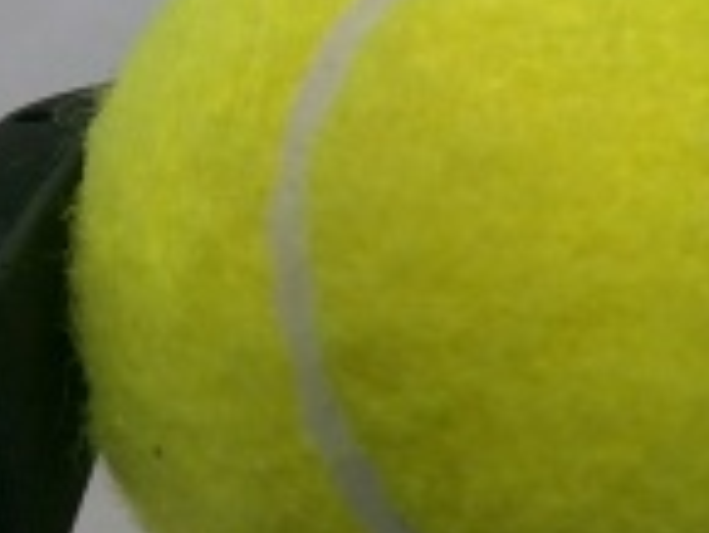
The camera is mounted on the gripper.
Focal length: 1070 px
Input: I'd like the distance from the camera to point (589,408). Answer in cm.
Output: 6.5 centimeters
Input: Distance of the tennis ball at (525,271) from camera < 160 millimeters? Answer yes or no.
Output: Yes
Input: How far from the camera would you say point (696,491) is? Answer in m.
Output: 0.065 meters
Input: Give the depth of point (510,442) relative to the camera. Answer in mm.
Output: 65 millimeters
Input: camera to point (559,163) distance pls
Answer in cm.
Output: 6.4 centimeters
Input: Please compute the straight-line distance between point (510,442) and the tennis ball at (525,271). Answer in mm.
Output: 11 millimeters
